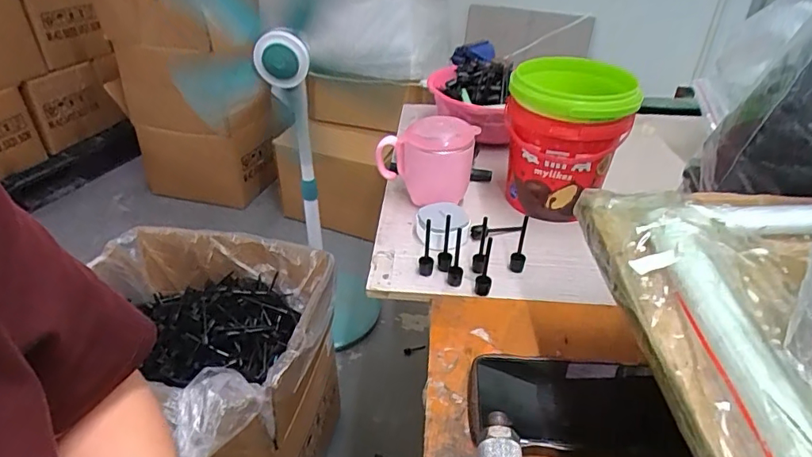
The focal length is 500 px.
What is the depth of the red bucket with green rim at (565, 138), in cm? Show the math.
Opposite edges: (571, 57), (571, 221)
Real span ≈ 19.0 cm
Span in pixels = 221 − 57 = 164 px
Depth = focal length × real span / span in pixels = 500 × 19.0 / 164 = 57.9 cm
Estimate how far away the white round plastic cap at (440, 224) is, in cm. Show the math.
Opposite edges: (414, 228), (469, 228)
Real span ≈ 5.9 cm
Span in pixels = 469 − 414 = 55 px
Depth = focal length × real span / span in pixels = 500 × 5.9 / 55 = 53.6 cm
